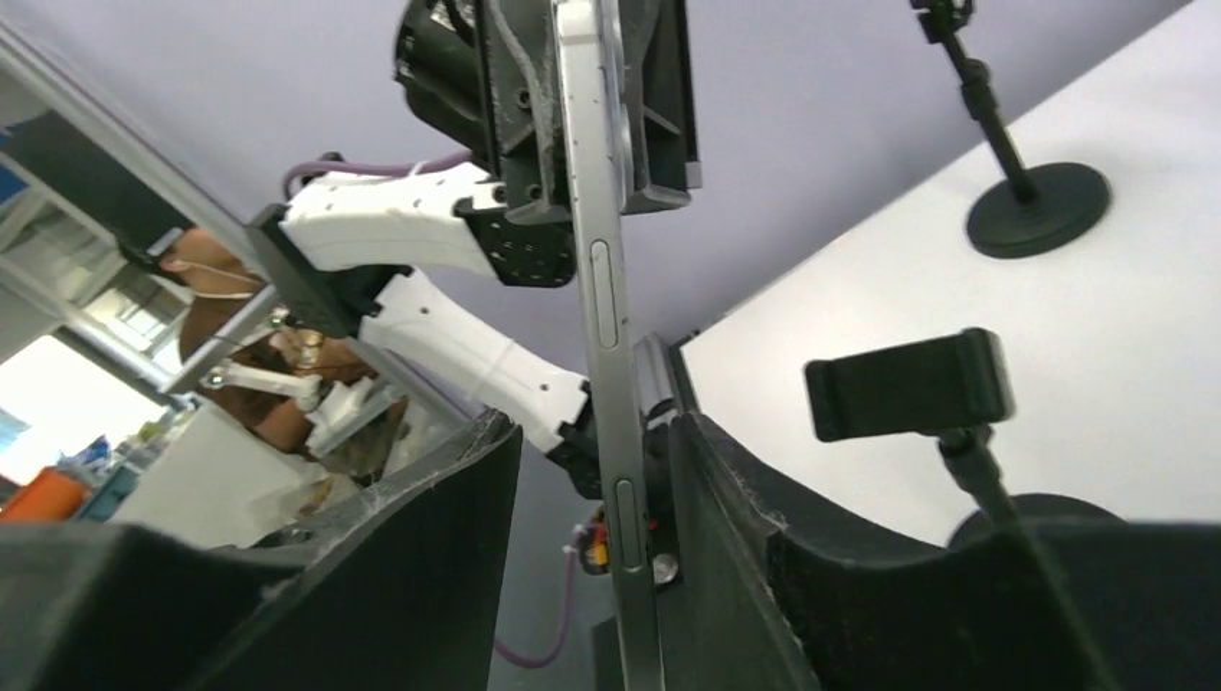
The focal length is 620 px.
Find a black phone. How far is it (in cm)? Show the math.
Position in the image: (926, 387)
Edge pixels: (811, 407), (1004, 371)
Apparent span = sqrt((1004 - 811)^2 + (407 - 371)^2) = 196 px
Physical span: about 7.6 cm
Distance from the camera = focal length * physical span / apparent span = 620 * 7.6 / 196 = 24.0 cm
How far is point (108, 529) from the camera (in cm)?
3.3
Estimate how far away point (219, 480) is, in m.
2.518
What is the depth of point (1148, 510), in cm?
35.9
